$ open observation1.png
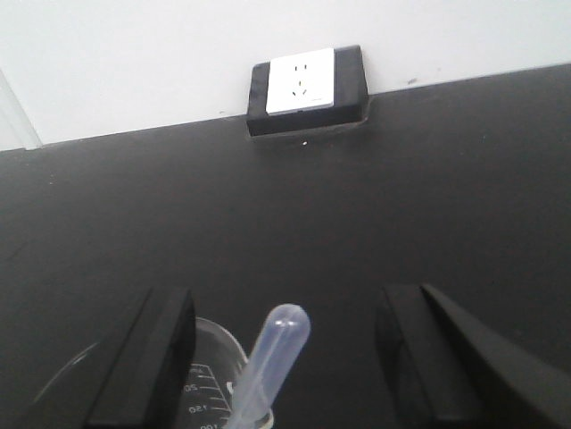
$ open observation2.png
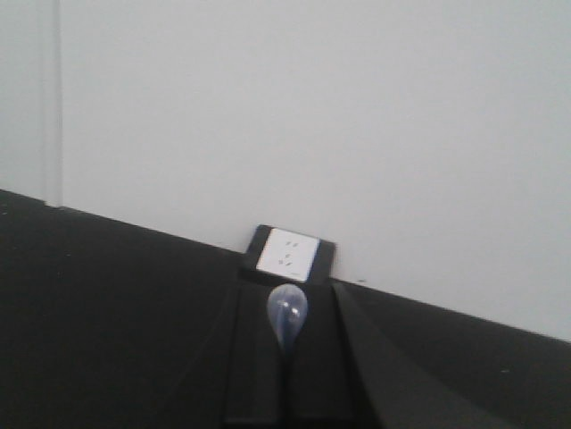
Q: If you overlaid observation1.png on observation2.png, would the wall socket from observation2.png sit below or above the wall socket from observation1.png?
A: Below
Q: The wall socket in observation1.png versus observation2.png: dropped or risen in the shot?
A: Risen
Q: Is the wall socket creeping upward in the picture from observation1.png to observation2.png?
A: No
